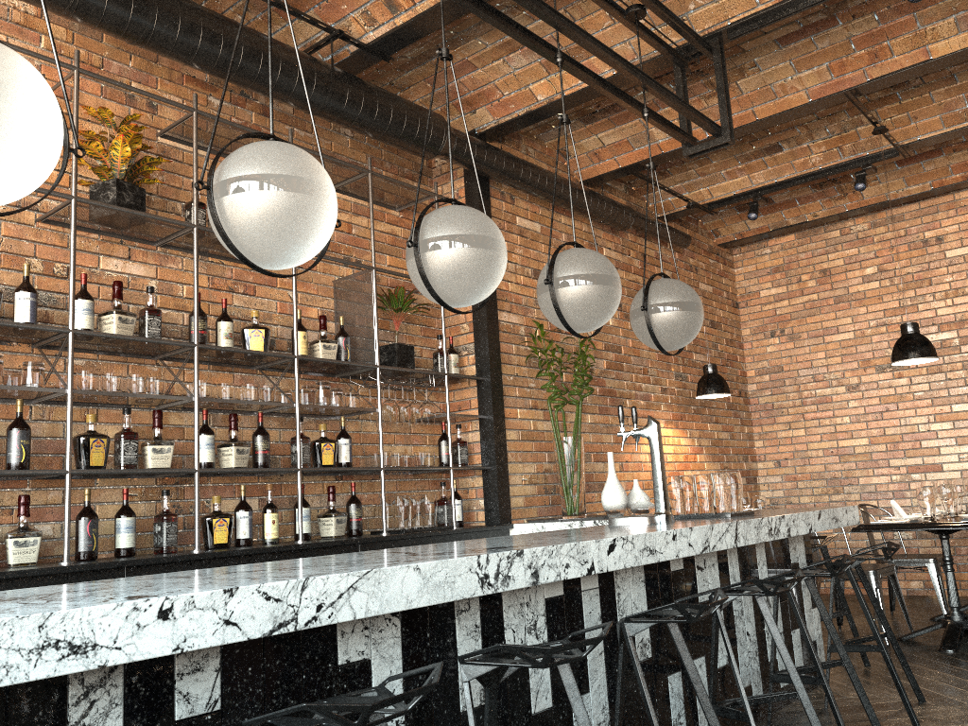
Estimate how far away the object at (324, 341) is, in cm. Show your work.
Opposite edges: (324, 314), (321, 360)
True size ≈ 25.7 cm
Apparent size = √((324 − 321)² + (360 − 314)²) = 46 px
Focal length ≈ 840 px
Distance from the camera = focal length × true size ÷ apparent size = 840 × 25.7 ÷ 46 = 469.3 cm
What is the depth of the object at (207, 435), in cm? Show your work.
Opposite edges: (207, 409), (207, 468)
True size ≈ 28.4 cm
Apparent size = 468 − 409 = 59 px
Distance from the camera = focal length × true size ÷ apparent size = 840 × 28.4 ÷ 59 = 404.3 cm
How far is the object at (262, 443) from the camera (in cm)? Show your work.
Opposite edges: (261, 411), (261, 468)
True size ≈ 28.8 cm
Apparent size = 468 − 411 = 57 px
Distance from the camera = focal length × true size ÷ apparent size = 840 × 28.8 ÷ 57 = 424.4 cm
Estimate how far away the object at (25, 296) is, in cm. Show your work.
Opposite edges: (26, 261), (25, 323)
True size ≈ 25.4 cm
Apparent size = √((26 − 25)² + (323 − 261)²) = 62 px
Distance from the camera = focal length × true size ÷ apparent size = 840 × 25.4 ÷ 62 = 344.1 cm
